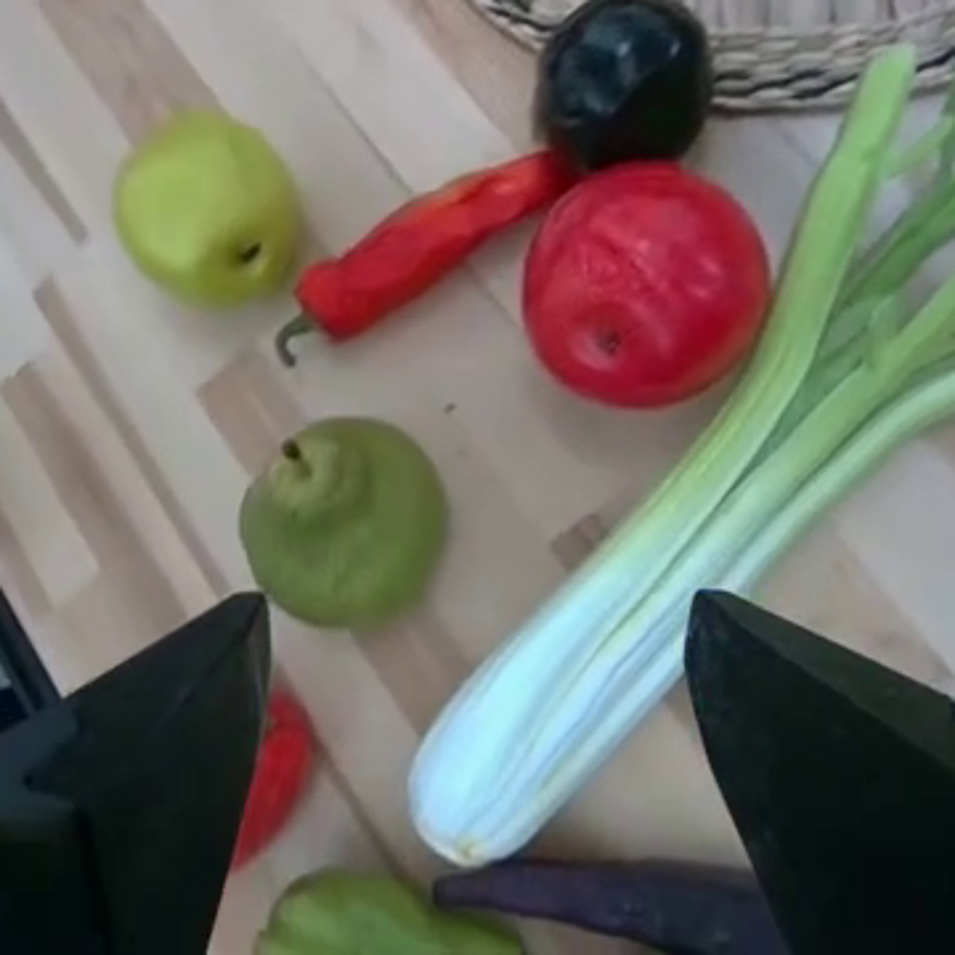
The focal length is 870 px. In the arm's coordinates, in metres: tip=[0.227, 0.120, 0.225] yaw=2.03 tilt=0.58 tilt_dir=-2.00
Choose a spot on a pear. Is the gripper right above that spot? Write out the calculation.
Pear: at (343, 518)
Where the gripper would land: (657, 573)
Gap right in the image ≈ -0.097 m
Gap up in the image ≈ 0.019 m
Image right, in the arm's axes = (cos(yaw), sin(yaw)) = (cos(2.03), sin(2.03)) = (-0.443, 0.896)
Image up, in the arm's axes = (-sin(yaw), cos(yaw)) = (-0.896, -0.443)
Move = gap right × image right + gap up × image up = -0.097 × (-0.443, 0.896) + 0.019 × (-0.896, -0.443) = (0.026, -0.095) m
Goal = tip + move = (0.227, 0.120) + (0.026, -0.095) = (0.253, 0.025) m
Distance to move = √(0.026² + (-0.095)²) = 0.098 m
Lined up (within 0.02 m)? 0.098 ≥ 0.02, so no
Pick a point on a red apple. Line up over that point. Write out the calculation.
Red apple: at (643, 279)
Where the gripper would land: (657, 573)
Gap right in the image ≈ 0.002 m
Gap up in the image ≈ 0.090 m
Image right, in the arm's axes = (cos(yaw), sin(yaw)) = (cos(2.03), sin(2.03)) = (-0.443, 0.896)
Image up, in the arm's axes = (-sin(yaw), cos(yaw)) = (-0.896, -0.443)
Move = gap right × image right + gap up × image up = 0.002 × (-0.443, 0.896) + 0.090 × (-0.896, -0.443) = (-0.082, -0.038) m
Goal = tip + move = (0.227, 0.120) + (-0.082, -0.038) = (0.145, 0.082) m
Distance to move = √((-0.082)² + (-0.038)²) = 0.090 m
Already lined up (within 0.02 m)? 0.090 ≥ 0.02, so no
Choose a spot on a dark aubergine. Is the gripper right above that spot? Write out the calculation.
Dark aubergine: at (622, 75)
Where the gripper would land: (657, 573)
Gap right in the image ≈ -0.005 m
Gap up in the image ≈ 0.166 m
Image right, in the arm's axes = (cos(yaw), sin(yaw)) = (cos(2.03), sin(2.03)) = (-0.443, 0.896)
Image up, in the arm's axes = (-sin(yaw), cos(yaw)) = (-0.896, -0.443)
Move = gap right × image right + gap up × image up = -0.005 × (-0.443, 0.896) + 0.166 × (-0.896, -0.443) = (-0.147, -0.078) m
Goal = tip + move = (0.227, 0.120) + (-0.147, -0.078) = (0.080, 0.042) m
Distance to move = √((-0.147)² + (-0.078)²) = 0.166 m
Lined up (within 0.02 m)? 0.166 ≥ 0.02, so no
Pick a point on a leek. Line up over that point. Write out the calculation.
Leek: at (752, 492)
Where the gripper would land: (657, 573)
Gap right in the image ≈ 0.030 m
Gap up in the image ≈ 0.027 m
Image right, in the arm's axes = (cos(yaw), sin(yaw)) = (cos(2.03), sin(2.03)) = (-0.443, 0.896)
Image up, in the arm's axes = (-sin(yaw), cos(yaw)) = (-0.896, -0.443)
Move = gap right × image right + gap up × image up = 0.030 × (-0.443, 0.896) + 0.027 × (-0.896, -0.443) = (-0.037, 0.015) m
Goal = tip + move = (0.227, 0.120) + (-0.037, 0.015) = (0.190, 0.135) m
Distance to move = √((-0.037)² + 0.015²) = 0.040 m
Already lined up (within 0.02 m)? 0.040 ≥ 0.02, so no
